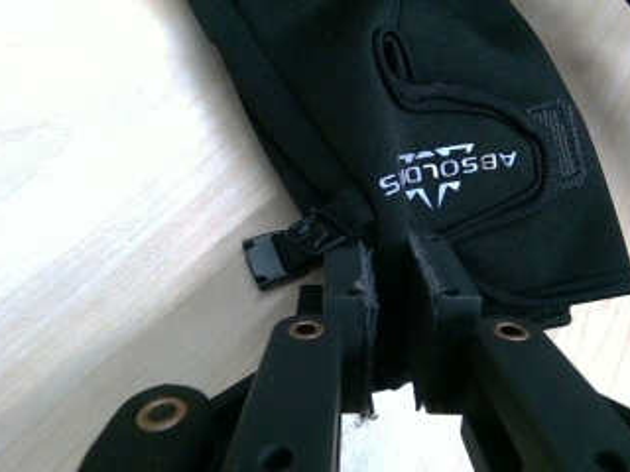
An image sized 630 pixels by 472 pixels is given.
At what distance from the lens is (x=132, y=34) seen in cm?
12.7

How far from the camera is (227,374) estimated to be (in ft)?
0.352

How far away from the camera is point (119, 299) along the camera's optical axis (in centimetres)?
10.4

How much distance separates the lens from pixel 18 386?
9.3cm

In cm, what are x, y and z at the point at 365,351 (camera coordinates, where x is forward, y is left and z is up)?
(7.7, -0.9, -2.1)

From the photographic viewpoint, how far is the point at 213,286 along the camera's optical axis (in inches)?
4.44

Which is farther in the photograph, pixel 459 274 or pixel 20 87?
pixel 20 87

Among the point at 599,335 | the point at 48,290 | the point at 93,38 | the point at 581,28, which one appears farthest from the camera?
the point at 581,28

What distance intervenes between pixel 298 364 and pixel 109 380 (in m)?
0.058

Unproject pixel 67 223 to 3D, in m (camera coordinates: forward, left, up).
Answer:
(0.106, 0.059, 0.003)

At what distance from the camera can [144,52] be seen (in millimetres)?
127

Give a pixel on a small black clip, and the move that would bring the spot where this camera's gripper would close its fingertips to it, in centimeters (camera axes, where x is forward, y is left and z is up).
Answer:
(274, 258), offset (-0.7, 2.7, 0.2)

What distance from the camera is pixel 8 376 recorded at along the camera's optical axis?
0.304 feet

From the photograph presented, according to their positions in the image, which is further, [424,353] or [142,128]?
[142,128]

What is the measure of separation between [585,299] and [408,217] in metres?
0.060

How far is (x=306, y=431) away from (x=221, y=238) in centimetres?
7.4

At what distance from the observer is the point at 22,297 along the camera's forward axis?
0.321 ft

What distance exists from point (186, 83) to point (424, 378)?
0.105 m
